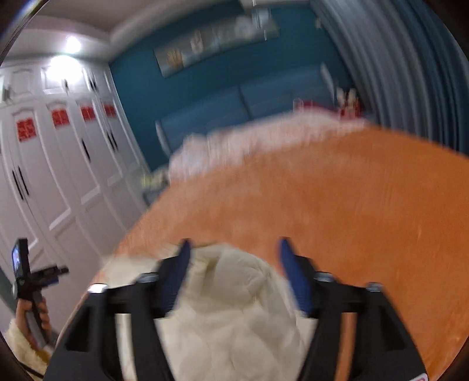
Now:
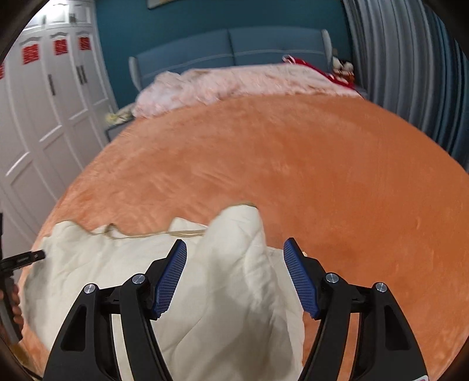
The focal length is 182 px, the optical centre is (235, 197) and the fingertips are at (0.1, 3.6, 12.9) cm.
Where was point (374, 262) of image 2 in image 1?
[379, 276]
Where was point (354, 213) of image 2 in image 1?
[362, 241]
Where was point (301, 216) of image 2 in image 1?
[320, 252]
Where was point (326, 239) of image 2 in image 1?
[339, 266]
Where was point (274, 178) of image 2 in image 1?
[298, 225]
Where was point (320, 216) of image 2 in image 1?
[334, 250]
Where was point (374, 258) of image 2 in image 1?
[378, 273]
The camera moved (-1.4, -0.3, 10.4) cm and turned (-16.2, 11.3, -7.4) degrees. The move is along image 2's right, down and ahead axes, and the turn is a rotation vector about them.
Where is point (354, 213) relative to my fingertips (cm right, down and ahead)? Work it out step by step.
In image 1: (362, 241)
Lens distortion: too large to triangulate
Depth by eye ≈ 26.7 cm
Right of the camera ≈ 20.8 cm
Down from the camera ≈ 2.9 cm
Offset = (right, down, depth) - fingertips = (20.8, 2.9, 26.7) - (0.1, 3.6, 12.9) = (20.7, -0.7, 13.8) cm
If I closed now, would that point be between the fingertips? no
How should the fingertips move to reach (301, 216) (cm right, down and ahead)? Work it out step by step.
In image 1: (320, 252)
Lens distortion: too large to triangulate
Depth by eye ≈ 28.6 cm
Right of the camera ≈ 11.0 cm
Down from the camera ≈ 3.3 cm
Offset = (right, down, depth) - fingertips = (11.0, 3.3, 28.6) - (0.1, 3.6, 12.9) = (10.9, -0.3, 15.7) cm
If I closed now, would that point be between the fingertips? no
